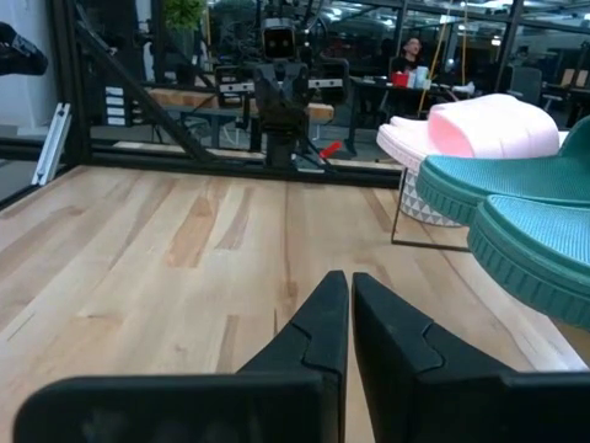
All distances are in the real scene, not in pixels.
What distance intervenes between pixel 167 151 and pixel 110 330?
50.0 cm

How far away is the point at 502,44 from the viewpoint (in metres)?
4.324

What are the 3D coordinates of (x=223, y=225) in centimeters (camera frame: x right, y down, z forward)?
(-9.8, 0.6, 56.0)

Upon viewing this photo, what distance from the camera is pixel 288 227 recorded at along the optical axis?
0.578 meters

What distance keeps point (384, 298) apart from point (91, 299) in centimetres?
37.4

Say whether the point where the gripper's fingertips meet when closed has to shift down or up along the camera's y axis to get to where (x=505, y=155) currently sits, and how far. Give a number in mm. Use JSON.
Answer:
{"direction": "up", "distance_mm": 68}

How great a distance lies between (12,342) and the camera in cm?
33.3

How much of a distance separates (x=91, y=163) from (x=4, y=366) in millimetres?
505

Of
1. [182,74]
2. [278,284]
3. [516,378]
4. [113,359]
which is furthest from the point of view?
[182,74]

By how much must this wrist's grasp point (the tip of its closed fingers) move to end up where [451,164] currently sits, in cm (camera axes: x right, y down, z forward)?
(8.5, -5.5, 14.7)

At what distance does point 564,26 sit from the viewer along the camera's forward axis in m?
4.108

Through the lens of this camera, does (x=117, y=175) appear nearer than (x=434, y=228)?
No

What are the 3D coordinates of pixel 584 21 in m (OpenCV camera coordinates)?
(3.063, -2.115, 4.008)

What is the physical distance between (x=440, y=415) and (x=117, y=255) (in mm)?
474

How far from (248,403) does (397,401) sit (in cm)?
3.9

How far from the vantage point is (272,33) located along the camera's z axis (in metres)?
0.538

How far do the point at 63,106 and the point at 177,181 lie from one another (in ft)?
0.740

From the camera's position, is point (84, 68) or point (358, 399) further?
point (84, 68)

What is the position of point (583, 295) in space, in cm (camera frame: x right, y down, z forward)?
(10.1, 2.6, 13.4)

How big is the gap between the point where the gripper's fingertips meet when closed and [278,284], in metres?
0.337

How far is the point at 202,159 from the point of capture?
0.756 m

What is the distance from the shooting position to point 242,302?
407 millimetres

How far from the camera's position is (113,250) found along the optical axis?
0.477 m

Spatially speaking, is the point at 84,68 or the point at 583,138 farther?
the point at 84,68

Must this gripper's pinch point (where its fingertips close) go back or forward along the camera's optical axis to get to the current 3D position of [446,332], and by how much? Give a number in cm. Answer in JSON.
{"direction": "back", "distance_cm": 3.8}

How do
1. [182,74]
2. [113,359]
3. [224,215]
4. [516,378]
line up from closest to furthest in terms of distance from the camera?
[516,378] → [113,359] → [224,215] → [182,74]

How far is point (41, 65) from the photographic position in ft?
2.131
